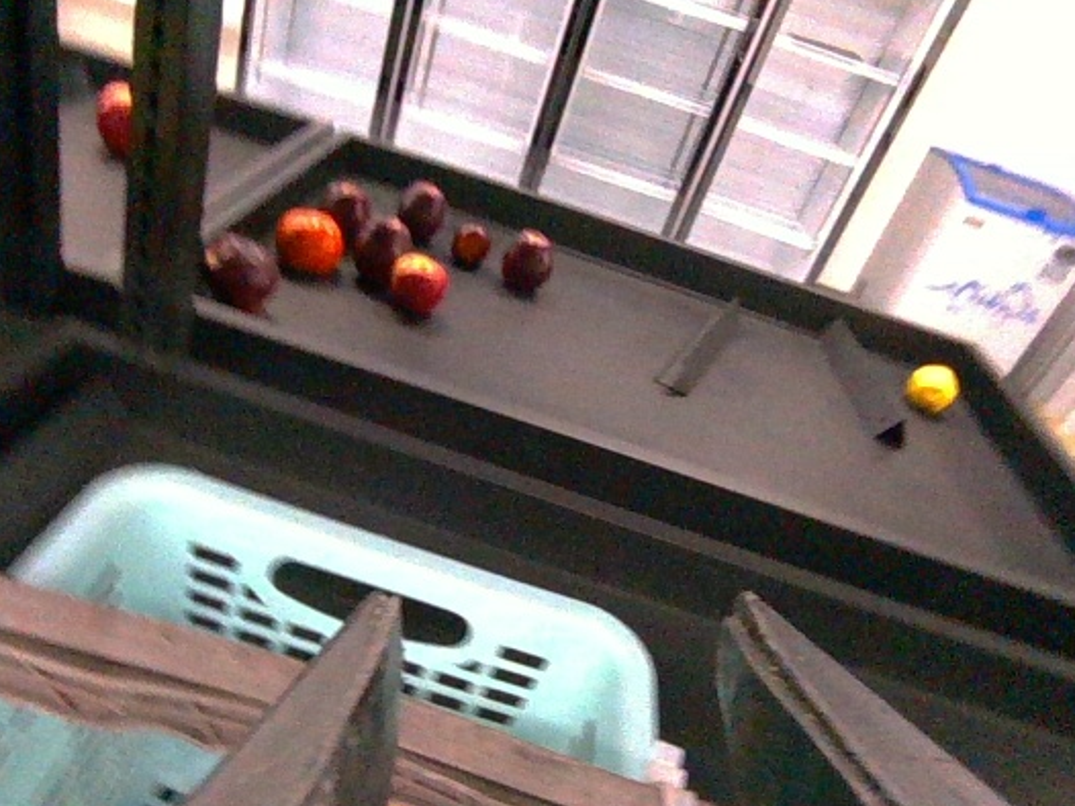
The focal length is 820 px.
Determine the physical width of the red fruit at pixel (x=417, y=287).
I'd put it at 7.2 cm.

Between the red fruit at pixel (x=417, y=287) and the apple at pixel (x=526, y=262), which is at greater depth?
The apple, I'd say.

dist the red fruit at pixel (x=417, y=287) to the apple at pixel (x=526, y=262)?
22.9 cm or so.

